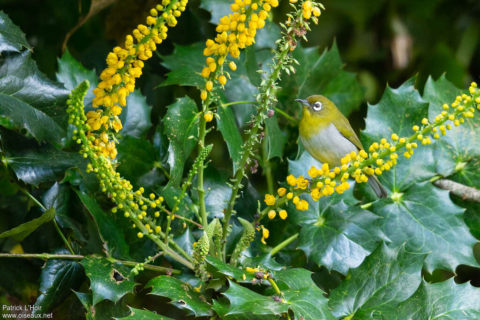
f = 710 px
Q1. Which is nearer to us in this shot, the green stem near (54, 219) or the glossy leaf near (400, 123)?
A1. the green stem

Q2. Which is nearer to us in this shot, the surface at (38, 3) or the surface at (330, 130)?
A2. the surface at (330, 130)

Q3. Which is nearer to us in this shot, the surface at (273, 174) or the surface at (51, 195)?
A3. the surface at (51, 195)

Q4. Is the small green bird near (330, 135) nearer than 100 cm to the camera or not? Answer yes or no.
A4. yes

